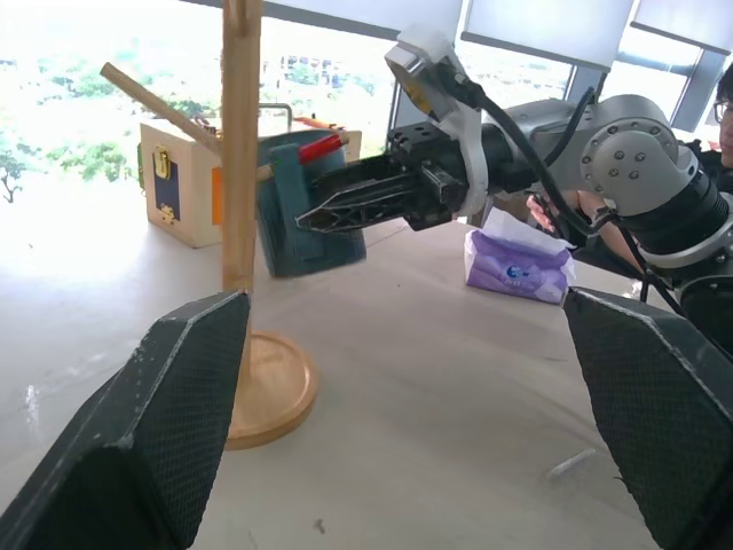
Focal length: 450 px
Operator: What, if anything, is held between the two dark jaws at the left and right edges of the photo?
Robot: Nothing; the jaws are empty.
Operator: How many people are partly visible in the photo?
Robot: One person is partly visible, at the right edge.
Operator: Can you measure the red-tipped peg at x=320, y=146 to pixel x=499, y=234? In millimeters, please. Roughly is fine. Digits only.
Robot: 302
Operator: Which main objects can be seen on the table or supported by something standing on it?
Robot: A wooden stand with a dark mug hanging from it, a light wooden box with metal latches and a purple pack of tissues are visible.
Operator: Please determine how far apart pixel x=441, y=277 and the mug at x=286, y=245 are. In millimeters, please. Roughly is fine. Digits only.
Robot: 278
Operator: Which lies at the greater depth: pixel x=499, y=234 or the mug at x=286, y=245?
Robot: pixel x=499, y=234
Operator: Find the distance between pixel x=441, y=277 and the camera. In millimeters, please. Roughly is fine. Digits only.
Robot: 533
